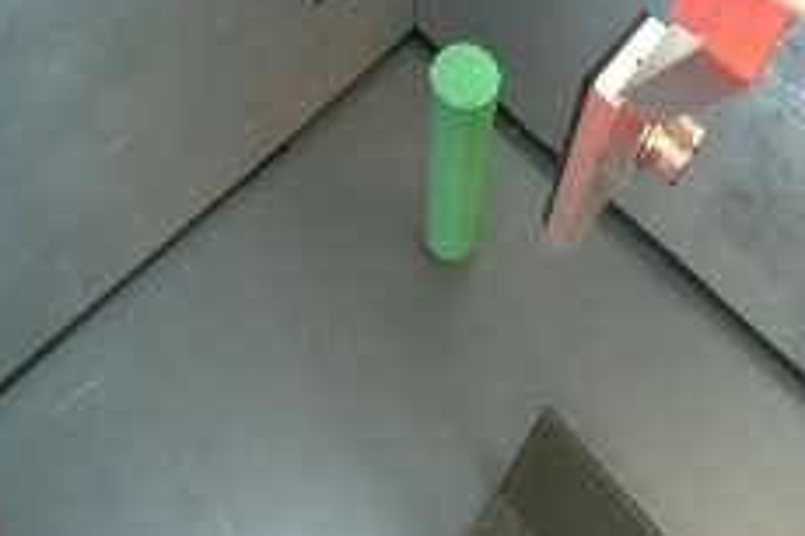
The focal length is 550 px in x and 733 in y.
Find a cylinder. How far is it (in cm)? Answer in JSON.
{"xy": [463, 75], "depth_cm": 25.7}
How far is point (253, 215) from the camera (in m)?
0.34
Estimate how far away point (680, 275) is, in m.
0.32
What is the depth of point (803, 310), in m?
0.29
